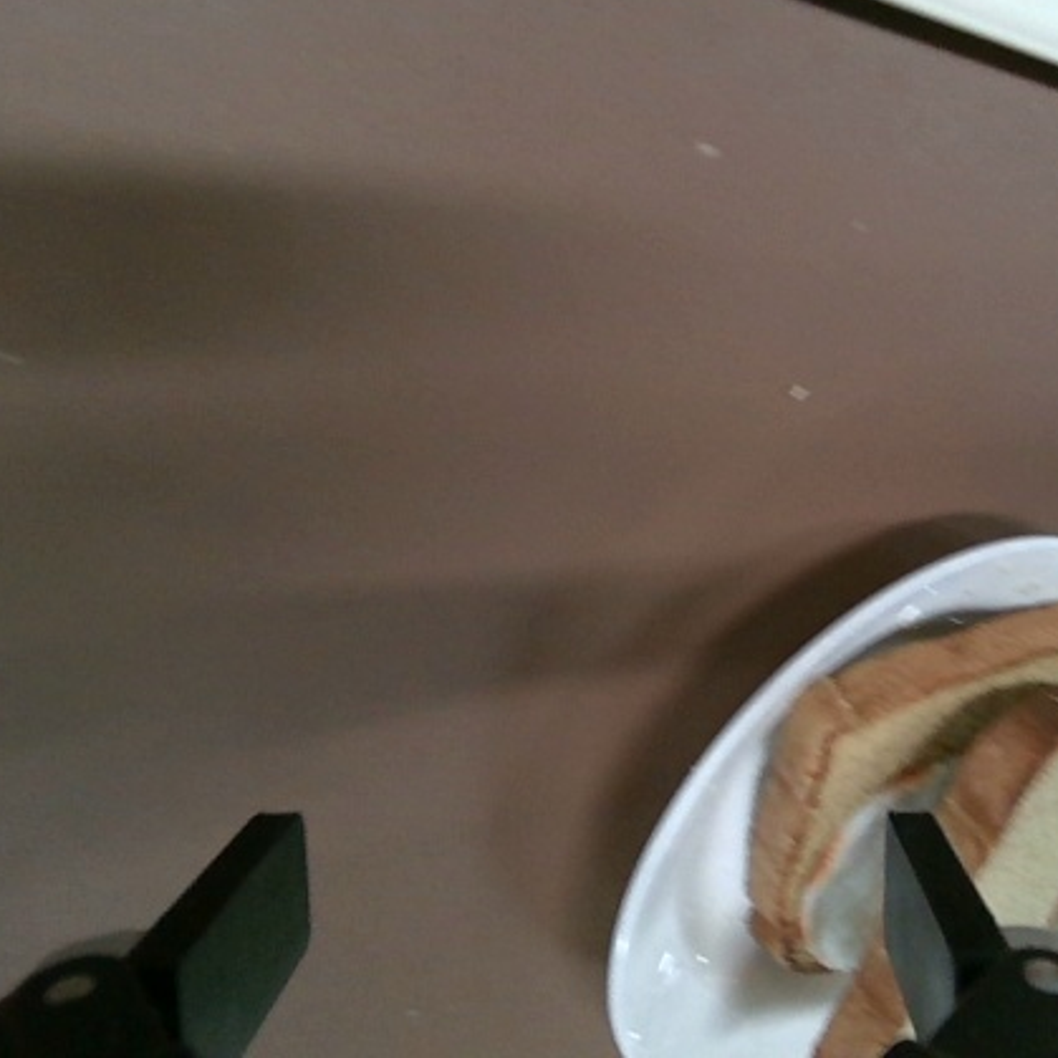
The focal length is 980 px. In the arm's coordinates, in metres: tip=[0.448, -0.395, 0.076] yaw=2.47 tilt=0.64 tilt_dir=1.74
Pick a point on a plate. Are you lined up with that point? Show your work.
Plate: at (693, 993)
Going straight down, the gripper lands at: (445, 592)
Offset right in the image ~ 0.055 m
Offset up in the image ~ -0.169 m
Image right, in the arm's axes = (cos(yaw), sin(yaw)) = (cos(2.47), sin(2.47)) = (-0.783, 0.622)
Image up, in the arm's axes = (-sin(yaw), cos(yaw)) = (-0.622, -0.783)
Move = offset right * image right + offset up * image up = 0.055 * (-0.783, 0.622) + (-0.169) * (-0.622, -0.783) = (0.062, 0.167) m
Goal = tip + move = (0.448, -0.395) + (0.062, 0.167) = (0.510, -0.228) m
Length of the move = sqrt(0.062**2 + 0.167**2) = 0.178 m
Lined up (within 0.02 m)? 0.178 >= 0.02, so no
